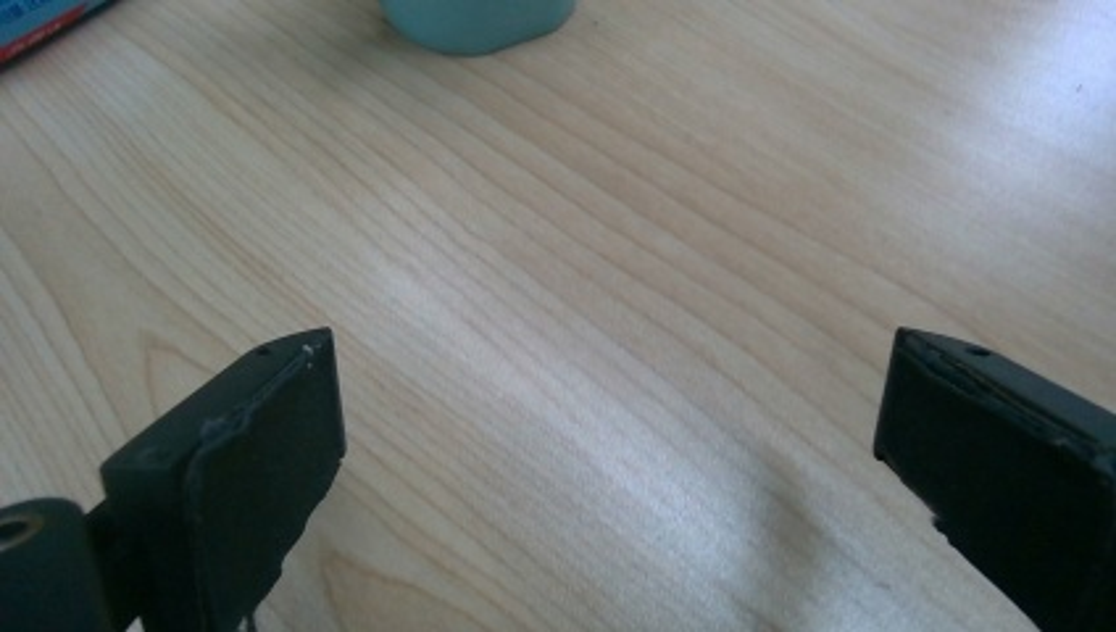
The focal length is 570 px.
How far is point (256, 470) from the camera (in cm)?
6.6
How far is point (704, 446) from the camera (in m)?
0.123
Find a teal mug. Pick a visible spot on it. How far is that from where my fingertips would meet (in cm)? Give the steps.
Where the fingertips would meet: pixel (602, 348), depth ≈ 11.2 cm
Teal mug: pixel (461, 27), depth ≈ 18.3 cm
Ahead = object depth - fingertip depth = 18.3 - 11.2 = 7.1 cm
Right of the fingertips ≈ -3.9 cm
Down from the fingertips ≈ -9.9 cm
Straight-line distance = √(ahead² + right² + down²) = √(7.1² + (-3.9)² + (-9.9)²) = 12.8 cm
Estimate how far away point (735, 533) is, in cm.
11.4
